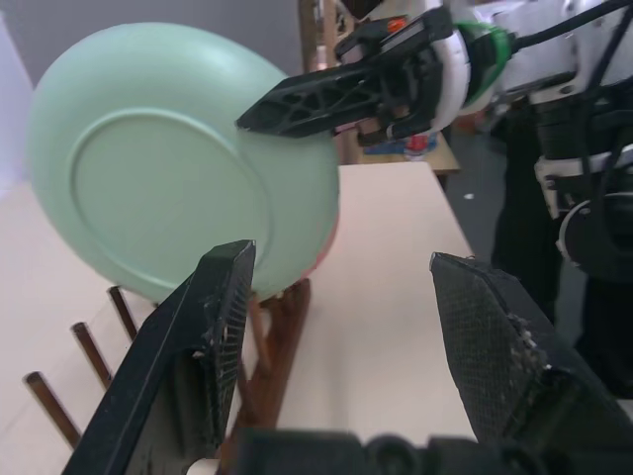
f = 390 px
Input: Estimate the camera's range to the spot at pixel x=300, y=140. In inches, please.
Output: about 8in
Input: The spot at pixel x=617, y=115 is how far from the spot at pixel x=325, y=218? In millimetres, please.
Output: about 189mm
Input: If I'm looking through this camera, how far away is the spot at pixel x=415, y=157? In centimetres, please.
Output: about 106cm
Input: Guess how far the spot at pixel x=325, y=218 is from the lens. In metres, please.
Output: about 0.22m
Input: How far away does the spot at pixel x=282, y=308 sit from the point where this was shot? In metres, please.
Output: about 0.33m
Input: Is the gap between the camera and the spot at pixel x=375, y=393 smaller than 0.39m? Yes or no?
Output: yes
